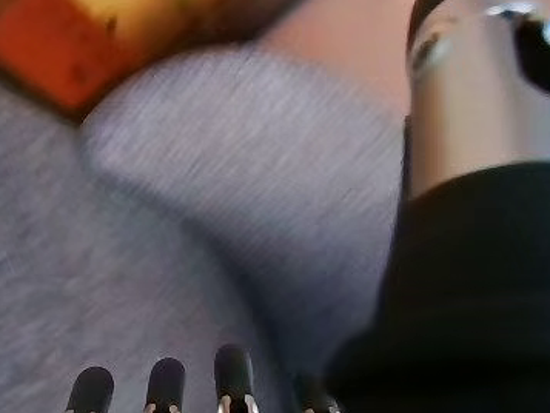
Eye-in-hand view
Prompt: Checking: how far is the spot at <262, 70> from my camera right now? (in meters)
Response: 0.589

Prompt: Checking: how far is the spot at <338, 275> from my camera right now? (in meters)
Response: 0.745

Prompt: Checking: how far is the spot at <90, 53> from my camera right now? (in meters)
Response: 1.088

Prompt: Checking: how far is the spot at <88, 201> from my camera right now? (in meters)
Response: 0.493

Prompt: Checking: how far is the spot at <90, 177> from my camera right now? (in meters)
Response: 0.520

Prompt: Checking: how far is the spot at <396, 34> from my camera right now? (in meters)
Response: 1.027

